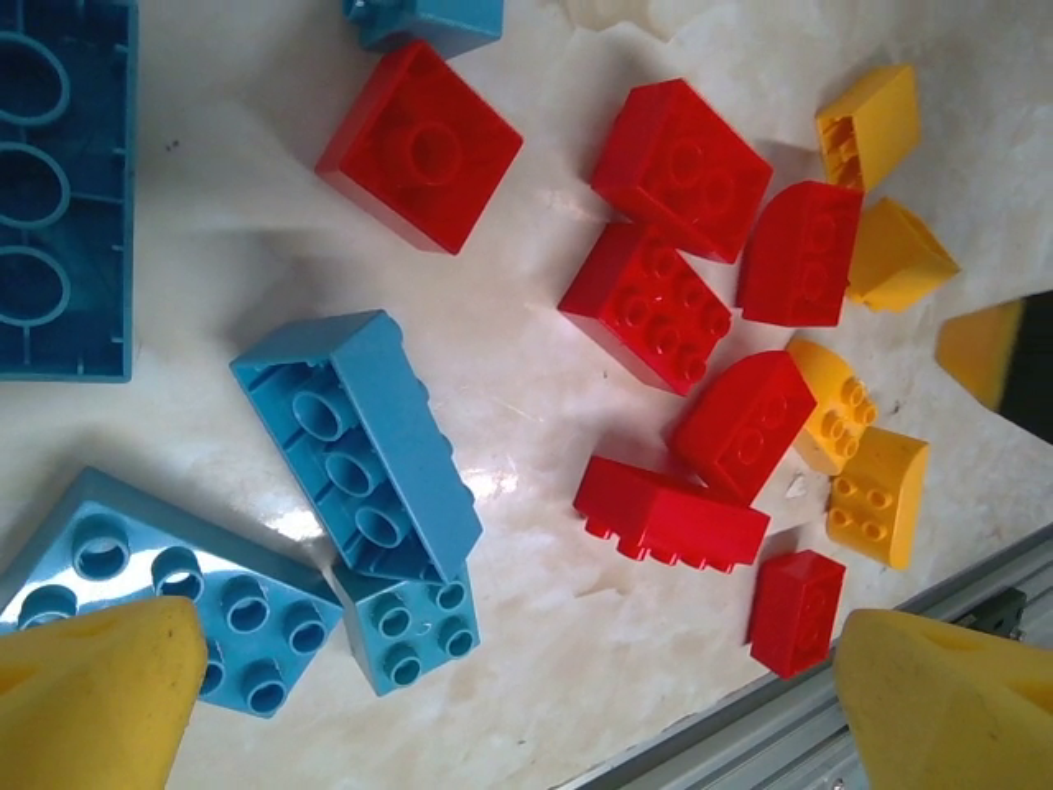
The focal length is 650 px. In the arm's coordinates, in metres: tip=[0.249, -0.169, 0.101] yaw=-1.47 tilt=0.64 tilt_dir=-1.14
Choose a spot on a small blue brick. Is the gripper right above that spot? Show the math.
Small blue brick: at (454, 25)
Where the gripper would land: (348, 485)
Error right in the picture ≈ 0.023 m
Error up in the picture ≈ 0.095 m
Picture right, in the arm's axes = (cos(yaw), sin(yaw)) = (cos(-1.47), sin(-1.47)) = (0.101, -0.995)
Picture up, in the arm's axes = (-sin(yaw), cos(yaw)) = (0.995, 0.101)
Move = error right × picture right + error up × picture up = 0.023 × (0.101, -0.995) + 0.095 × (0.995, 0.101) = (0.097, -0.013) m
Target = tip + move = (0.249, -0.169) + (0.097, -0.013) = (0.346, -0.182) m
Length of the move = √(0.097² + (-0.013)²) = 0.098 m
Lined up (within 0.02 m)? 0.098 ≥ 0.02, so no
